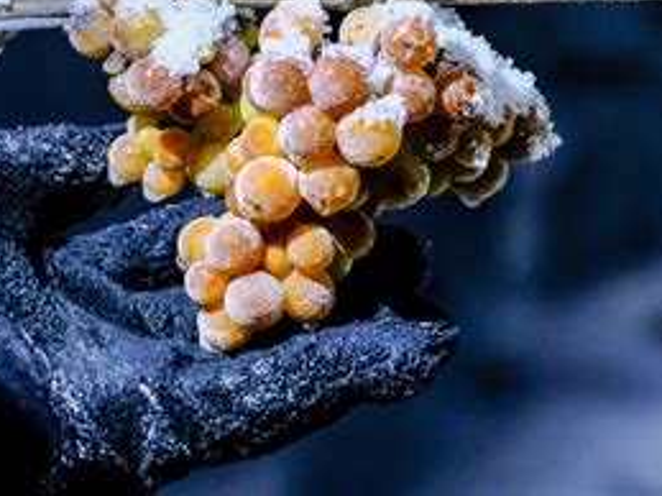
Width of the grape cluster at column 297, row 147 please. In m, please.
To grasp the grape cluster at column 297, row 147, the gripper must open about 0.104 meters.
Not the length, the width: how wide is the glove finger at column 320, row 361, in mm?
From the image, the width of the glove finger at column 320, row 361 is estimated at 24 millimeters.
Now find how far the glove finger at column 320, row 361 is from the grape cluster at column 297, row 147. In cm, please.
Measured point to point, the grape cluster at column 297, row 147 and the glove finger at column 320, row 361 are 7.9 centimeters apart.
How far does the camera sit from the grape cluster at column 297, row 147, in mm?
Seen from the camera, the grape cluster at column 297, row 147 lies at a depth of 469 millimeters.
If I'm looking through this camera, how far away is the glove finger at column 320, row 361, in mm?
Measured from the camera, the glove finger at column 320, row 361 is 524 millimeters away.
